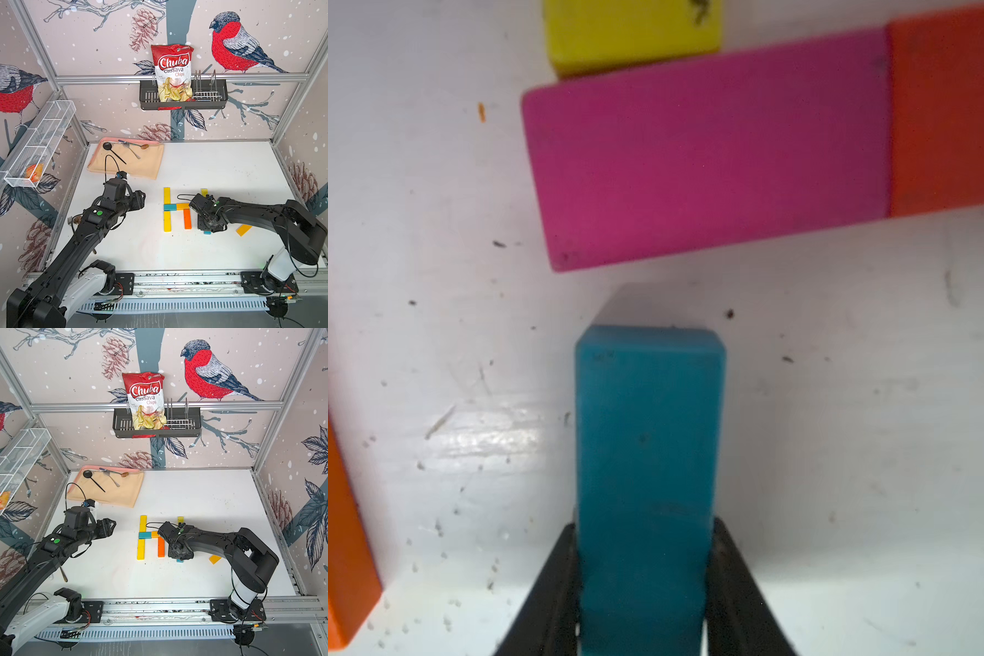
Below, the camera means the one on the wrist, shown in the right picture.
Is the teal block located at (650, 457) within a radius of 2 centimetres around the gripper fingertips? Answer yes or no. no
